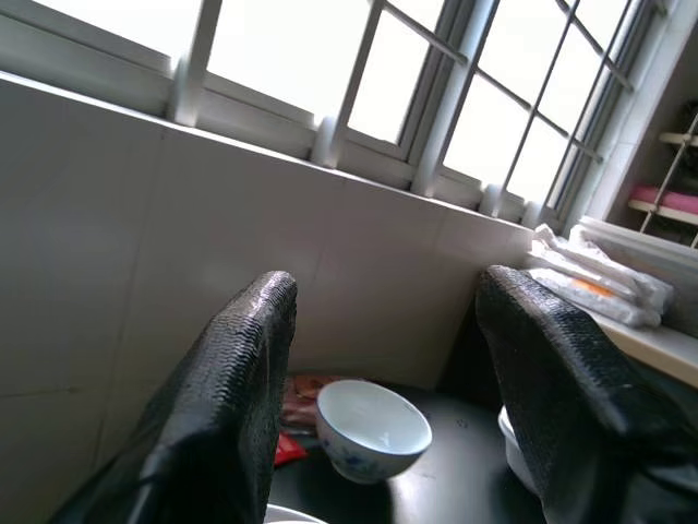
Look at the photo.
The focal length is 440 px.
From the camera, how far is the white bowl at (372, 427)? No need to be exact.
45 centimetres

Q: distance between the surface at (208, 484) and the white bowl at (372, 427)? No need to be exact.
42 centimetres

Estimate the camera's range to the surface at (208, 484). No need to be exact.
6 centimetres

